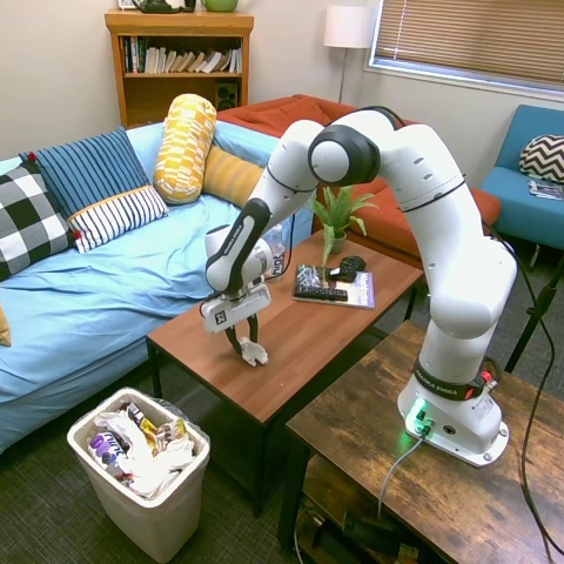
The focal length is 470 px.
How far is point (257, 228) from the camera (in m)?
0.949
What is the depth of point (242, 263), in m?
1.004
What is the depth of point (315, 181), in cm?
91.0
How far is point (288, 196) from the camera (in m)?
0.926
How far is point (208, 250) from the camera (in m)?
1.150
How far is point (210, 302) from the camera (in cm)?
118.6
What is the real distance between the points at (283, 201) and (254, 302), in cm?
38.2
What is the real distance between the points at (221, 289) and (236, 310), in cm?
18.0
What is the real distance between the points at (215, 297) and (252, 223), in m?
0.296
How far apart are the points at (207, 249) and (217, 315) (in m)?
0.170
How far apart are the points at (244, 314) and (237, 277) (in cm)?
23.0
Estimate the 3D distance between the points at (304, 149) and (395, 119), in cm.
16.8
